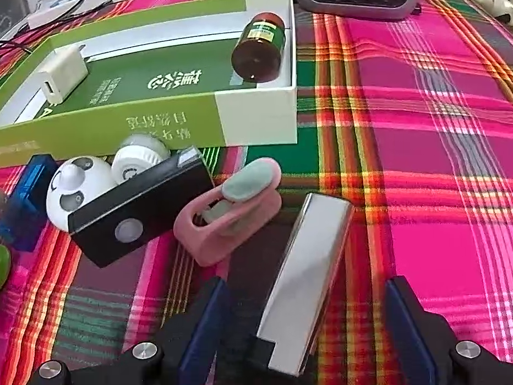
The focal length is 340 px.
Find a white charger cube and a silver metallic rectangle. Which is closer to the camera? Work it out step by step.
White charger cube: at (64, 68), depth ~ 20.3 cm
Silver metallic rectangle: at (312, 257), depth ~ 12.4 cm
Compare the depths: 12.4 < 20.3
Closer to the camera: silver metallic rectangle
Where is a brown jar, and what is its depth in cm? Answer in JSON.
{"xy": [257, 56], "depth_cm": 19.2}
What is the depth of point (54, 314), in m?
0.12
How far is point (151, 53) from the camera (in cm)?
24.6
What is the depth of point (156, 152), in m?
0.14
